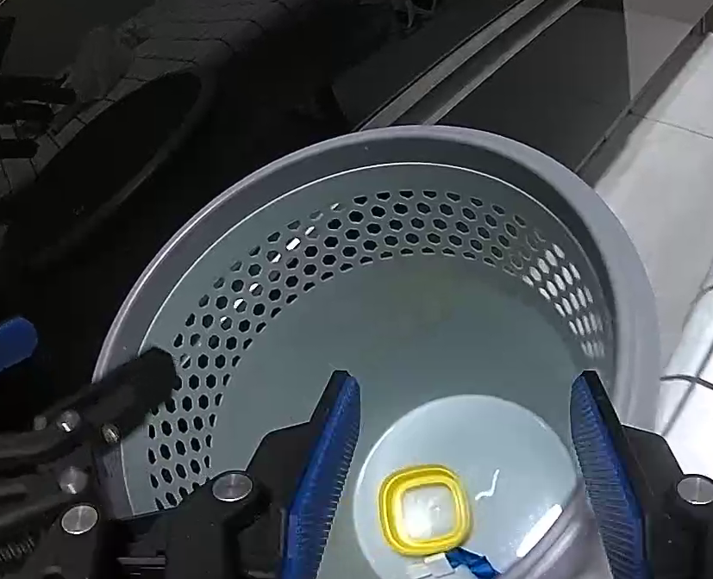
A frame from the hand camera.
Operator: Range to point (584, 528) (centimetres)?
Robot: 13.1 cm
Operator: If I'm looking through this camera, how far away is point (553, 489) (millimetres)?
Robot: 368 mm
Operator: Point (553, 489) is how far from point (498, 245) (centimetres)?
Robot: 20.9 cm
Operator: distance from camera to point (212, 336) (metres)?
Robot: 0.327 m
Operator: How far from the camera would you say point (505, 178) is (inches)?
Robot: 9.5 in
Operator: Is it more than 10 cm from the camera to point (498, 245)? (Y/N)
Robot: Y
